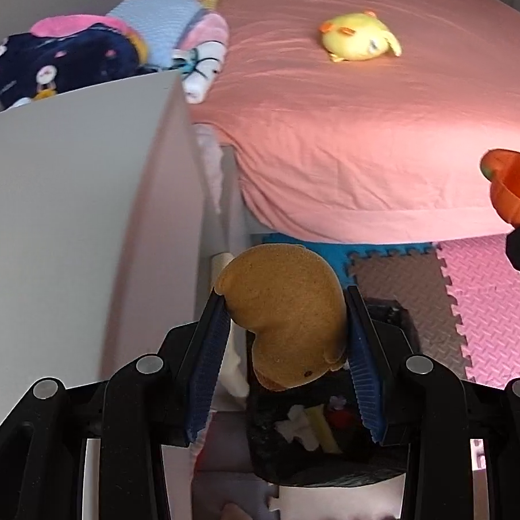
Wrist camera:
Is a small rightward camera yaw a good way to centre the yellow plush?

Yes

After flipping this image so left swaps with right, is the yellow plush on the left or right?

Left

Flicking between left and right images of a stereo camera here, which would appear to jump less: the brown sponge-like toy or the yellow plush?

The yellow plush

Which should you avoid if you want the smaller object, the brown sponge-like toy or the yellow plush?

The yellow plush

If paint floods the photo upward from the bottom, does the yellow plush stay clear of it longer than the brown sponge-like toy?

Yes

